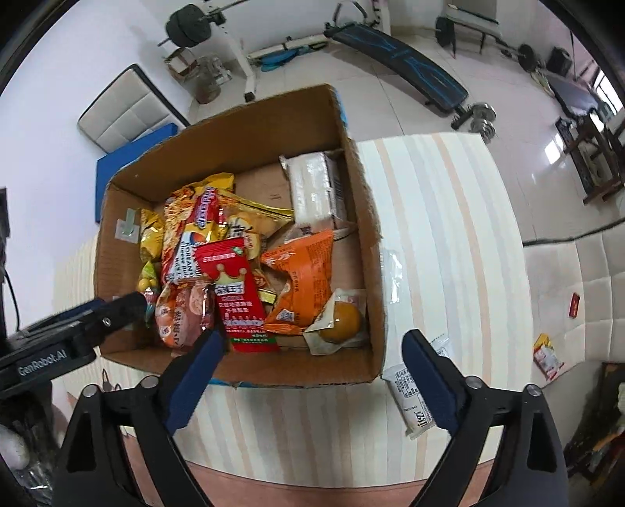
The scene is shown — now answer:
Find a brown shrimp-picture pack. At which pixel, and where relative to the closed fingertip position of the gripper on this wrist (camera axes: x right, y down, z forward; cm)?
[188, 312], offset (-12.8, 1.4, 9.4)

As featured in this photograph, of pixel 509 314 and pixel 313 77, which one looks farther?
pixel 313 77

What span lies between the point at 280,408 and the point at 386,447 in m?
0.141

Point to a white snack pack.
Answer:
(414,394)

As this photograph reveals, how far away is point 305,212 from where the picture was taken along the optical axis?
0.791 ft

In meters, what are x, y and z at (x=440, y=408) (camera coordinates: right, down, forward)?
(0.046, 0.052, 0.066)

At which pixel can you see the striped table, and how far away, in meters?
(438, 218), 0.249 meters

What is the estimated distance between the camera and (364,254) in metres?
0.216

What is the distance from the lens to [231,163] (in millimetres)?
282

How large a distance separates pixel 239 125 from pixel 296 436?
37.0cm

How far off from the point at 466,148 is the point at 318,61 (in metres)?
1.597

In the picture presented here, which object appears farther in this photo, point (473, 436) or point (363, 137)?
point (363, 137)

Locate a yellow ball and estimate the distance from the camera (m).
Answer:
(338, 324), 0.210 m

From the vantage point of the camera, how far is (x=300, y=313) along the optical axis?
0.734ft

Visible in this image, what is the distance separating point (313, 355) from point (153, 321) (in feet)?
0.724

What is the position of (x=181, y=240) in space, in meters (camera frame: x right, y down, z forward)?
(-0.162, -0.029, 0.268)

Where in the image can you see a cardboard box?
(356, 179)

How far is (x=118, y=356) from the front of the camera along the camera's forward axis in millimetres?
214

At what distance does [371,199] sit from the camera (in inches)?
6.11

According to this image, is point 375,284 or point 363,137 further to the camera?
point 363,137

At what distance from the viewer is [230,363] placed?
0.208 meters

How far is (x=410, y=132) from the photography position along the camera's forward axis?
39.64 inches
